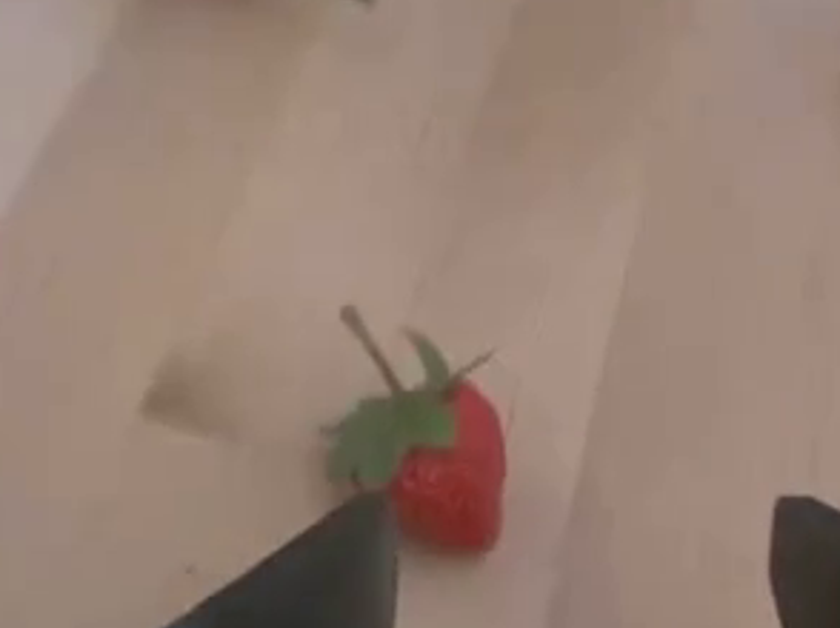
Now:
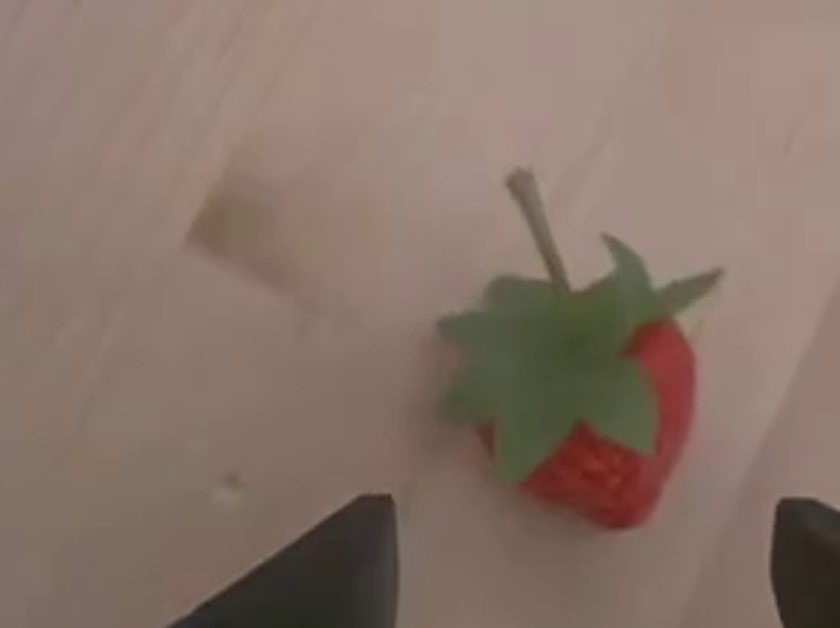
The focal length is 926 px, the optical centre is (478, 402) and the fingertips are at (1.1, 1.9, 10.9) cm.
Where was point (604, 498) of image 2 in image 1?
[450, 515]
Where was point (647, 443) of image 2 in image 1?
[469, 464]
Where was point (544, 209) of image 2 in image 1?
[366, 324]
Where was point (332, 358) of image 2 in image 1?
[250, 469]
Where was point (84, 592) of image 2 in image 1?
out of view
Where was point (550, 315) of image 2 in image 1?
[391, 405]
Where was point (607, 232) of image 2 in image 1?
[408, 328]
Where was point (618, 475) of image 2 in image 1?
[459, 498]
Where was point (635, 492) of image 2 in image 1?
[480, 518]
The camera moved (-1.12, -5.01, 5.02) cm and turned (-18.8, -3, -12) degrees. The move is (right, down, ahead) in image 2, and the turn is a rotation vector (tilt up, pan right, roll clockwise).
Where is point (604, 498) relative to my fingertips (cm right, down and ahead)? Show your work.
Same point in image 1: (450, 515)
Lens distortion: small
With the camera's turn undone = (450, 515) rotated by (18.8, 3, 12) degrees = (508, 207)
Parallax in y = 207 − 498 = -291 px
Pixels from centre = 207 − 402 = -195 px
Depth = (focal length × move down − pixels from centre × move ahead) ÷ parallax = (926 × (-5.01) − (-195) × 5.02) ÷ (-291) = (-4639.26 − (-978.9)) ÷ (-291) = -3660.36 ÷ (-291) = 12.6 cm
Right of the camera = (x − centre x) × depth ÷ focal length = (604 − 478) × 12.6 ÷ 926 = 1.7 cm
Down from the camera = (y − centre y) × depth ÷ focal length = (498 − 402) × 12.6 ÷ 926 = 1.3 cm
Offset = (right, down, depth) − fingertips = (1.7, 1.3, 12.6) − (1.1, 1.9, 10.9) = (0.6, -0.6, 1.7) cm
Between the fingers? no
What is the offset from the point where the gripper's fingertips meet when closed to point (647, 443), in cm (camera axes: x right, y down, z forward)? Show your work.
Same point in image 1: (469, 464)
Lens distortion: small
With the camera's turn undone = (469, 464) rotated by (18.8, 3, 12) degrees = (538, 158)
Parallax in y = 158 − 443 = -285 px
Pixels from centre = 158 − 402 = -244 px
Depth = (focal length × move down − pixels from centre × move ahead) ÷ parallax = (926 × (-5.01) − (-244) × 5.02) ÷ (-285) = (-4639.26 − (-1224.88)) ÷ (-285) = -3414.38 ÷ (-285) = 12.0 cm
Right of the camera = (x − centre x) × depth ÷ focal length = (647 − 478) × 12.0 ÷ 926 = 2.2 cm
Down from the camera = (y − centre y) × depth ÷ focal length = (443 − 402) × 12.0 ÷ 926 = 0.5 cm
Offset = (right, down, depth) − fingertips = (2.2, 0.5, 12.0) − (1.1, 1.9, 10.9) = (1.1, -1.4, 1.1) cm
Between the fingers? maybe
